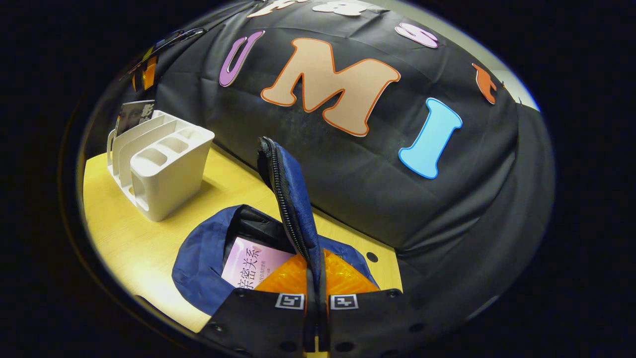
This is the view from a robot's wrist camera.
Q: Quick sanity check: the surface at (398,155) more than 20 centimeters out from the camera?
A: Yes.
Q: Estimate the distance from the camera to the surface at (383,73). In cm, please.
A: 33.6 centimeters.
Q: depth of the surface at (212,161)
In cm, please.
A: 51.0 centimeters.
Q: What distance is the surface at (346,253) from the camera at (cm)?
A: 32.7 centimeters.
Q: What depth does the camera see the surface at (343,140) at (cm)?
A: 45.0 centimeters.
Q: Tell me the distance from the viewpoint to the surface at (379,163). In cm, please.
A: 45.9 centimeters.
